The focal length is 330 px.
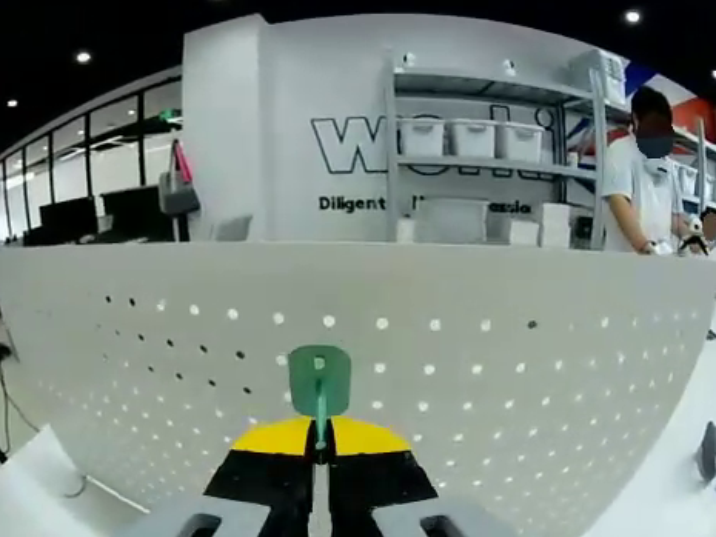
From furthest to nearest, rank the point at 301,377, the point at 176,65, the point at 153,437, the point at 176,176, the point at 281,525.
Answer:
the point at 176,65
the point at 176,176
the point at 153,437
the point at 301,377
the point at 281,525

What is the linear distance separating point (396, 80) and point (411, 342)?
2.070m

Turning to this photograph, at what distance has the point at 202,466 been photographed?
212 mm

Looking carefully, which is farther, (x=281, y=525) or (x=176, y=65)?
(x=176, y=65)

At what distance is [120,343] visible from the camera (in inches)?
7.15

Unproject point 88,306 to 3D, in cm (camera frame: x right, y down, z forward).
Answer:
(-19.5, 2.9, 17.7)

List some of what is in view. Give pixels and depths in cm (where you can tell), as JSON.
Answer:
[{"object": "white pegboard", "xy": [470, 379], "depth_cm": 16.0}, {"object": "person", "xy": [644, 186]}, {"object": "green hook", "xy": [319, 382], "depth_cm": 12.1}]

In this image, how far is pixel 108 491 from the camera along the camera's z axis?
0.933 feet

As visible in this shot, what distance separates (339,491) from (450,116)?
2.612 m

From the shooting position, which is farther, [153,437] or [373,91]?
[373,91]

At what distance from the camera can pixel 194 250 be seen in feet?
0.504

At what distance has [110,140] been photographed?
9.673 ft

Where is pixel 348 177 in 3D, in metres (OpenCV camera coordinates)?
(-0.064, -0.708, 2.475)

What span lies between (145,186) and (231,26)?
1884 millimetres

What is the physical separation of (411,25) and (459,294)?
2.827m

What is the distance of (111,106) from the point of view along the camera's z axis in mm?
2818

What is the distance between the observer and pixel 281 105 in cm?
234.4

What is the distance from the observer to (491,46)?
2.093 meters
